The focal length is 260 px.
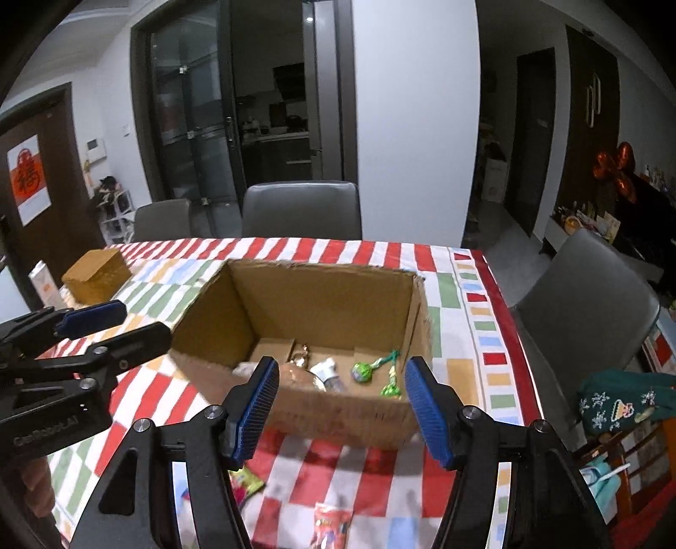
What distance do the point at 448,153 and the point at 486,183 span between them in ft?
7.489

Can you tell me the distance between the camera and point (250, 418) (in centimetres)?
7.9

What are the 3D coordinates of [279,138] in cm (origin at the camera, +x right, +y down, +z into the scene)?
(-81.1, -197.3, 289.3)

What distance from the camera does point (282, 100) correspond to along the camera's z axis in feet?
9.276

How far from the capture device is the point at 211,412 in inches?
2.94

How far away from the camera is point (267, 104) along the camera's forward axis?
288.2 cm

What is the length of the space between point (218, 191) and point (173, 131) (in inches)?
24.12

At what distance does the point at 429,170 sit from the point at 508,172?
2.396 metres

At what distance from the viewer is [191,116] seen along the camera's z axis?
3.960 ft

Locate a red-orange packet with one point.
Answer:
(331,523)

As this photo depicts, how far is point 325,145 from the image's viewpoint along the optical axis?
1.358 metres

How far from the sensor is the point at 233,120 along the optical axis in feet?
3.951

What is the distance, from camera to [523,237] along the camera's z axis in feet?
7.204

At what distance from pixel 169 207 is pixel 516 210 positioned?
10.848 feet

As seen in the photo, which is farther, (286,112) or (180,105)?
(286,112)

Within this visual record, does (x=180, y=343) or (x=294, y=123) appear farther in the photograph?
(x=294, y=123)

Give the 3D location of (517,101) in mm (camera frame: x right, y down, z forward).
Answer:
(2141, -2319, 1977)

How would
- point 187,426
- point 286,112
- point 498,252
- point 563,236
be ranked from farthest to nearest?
point 286,112 → point 498,252 → point 563,236 → point 187,426
